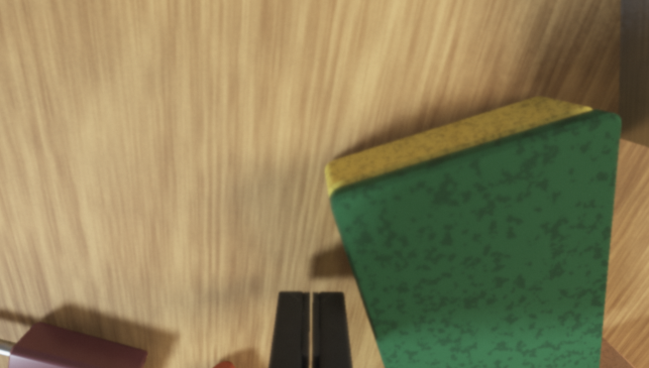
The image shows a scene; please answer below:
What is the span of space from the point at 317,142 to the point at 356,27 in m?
0.03

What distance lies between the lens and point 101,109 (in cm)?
8.9

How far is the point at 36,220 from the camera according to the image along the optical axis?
101 millimetres

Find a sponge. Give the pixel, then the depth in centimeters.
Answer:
(485, 258), 8.4 centimeters

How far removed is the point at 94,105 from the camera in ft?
0.29

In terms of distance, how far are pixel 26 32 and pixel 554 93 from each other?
14.0cm

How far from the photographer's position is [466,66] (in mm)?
91

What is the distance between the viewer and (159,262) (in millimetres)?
109

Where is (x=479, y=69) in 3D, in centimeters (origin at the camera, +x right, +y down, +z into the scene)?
(4.2, -3.1, 9.2)

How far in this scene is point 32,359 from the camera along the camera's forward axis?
0.10 metres

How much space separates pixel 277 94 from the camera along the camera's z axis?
0.298ft

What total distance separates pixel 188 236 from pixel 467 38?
0.10 metres

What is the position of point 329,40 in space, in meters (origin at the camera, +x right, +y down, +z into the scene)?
(0.001, -0.037, 0.086)

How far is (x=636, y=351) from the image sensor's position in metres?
0.14

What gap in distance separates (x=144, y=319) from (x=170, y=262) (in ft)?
0.10
